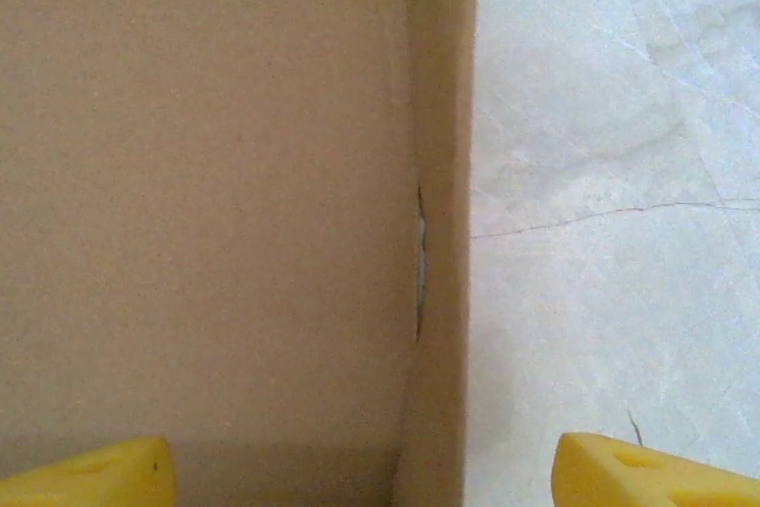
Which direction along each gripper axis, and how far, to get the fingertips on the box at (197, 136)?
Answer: left 4.7 centimeters / up 3.6 centimeters / forward 8.8 centimeters
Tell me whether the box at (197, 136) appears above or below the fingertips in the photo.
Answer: above
